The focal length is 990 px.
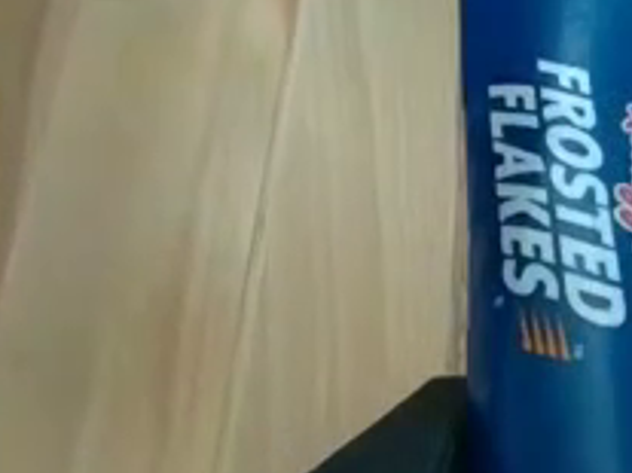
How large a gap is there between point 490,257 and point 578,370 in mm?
15

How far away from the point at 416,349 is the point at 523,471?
16.9cm

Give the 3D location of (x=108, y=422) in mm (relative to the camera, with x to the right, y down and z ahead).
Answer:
(-76, 72, 404)

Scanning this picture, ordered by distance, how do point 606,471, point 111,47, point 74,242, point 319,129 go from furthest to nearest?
point 111,47, point 74,242, point 319,129, point 606,471

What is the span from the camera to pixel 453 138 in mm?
284

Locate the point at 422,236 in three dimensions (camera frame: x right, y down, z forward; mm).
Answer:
(30, 0, 270)

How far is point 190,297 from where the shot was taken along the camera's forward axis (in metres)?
0.426

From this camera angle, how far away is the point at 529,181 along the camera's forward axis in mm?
98

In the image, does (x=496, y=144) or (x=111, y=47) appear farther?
(x=111, y=47)

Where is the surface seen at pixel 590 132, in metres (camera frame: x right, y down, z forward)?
(0.028, -0.011, 0.099)

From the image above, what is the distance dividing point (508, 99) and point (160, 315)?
333 millimetres

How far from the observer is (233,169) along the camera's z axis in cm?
45.2

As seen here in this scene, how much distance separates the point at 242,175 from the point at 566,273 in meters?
0.364

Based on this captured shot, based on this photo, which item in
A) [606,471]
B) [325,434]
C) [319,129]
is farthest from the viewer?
[319,129]

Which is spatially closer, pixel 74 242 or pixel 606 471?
pixel 606 471

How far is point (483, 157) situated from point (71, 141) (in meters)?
0.378

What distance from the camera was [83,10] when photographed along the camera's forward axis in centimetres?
49.2

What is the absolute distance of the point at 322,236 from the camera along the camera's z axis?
0.271m

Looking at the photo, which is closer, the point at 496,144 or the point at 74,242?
the point at 496,144

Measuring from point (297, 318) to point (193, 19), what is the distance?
10.39 inches

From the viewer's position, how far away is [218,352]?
1.360ft

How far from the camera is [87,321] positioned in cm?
42.3

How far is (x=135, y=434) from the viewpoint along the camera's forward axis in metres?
0.401
